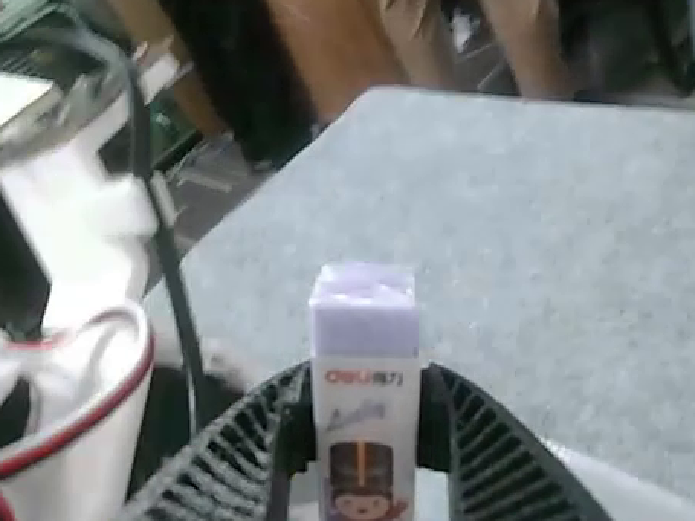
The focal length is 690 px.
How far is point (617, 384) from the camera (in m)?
0.390
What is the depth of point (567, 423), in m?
0.385
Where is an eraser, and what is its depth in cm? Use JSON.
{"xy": [365, 370], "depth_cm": 12.3}
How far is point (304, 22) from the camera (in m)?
1.753
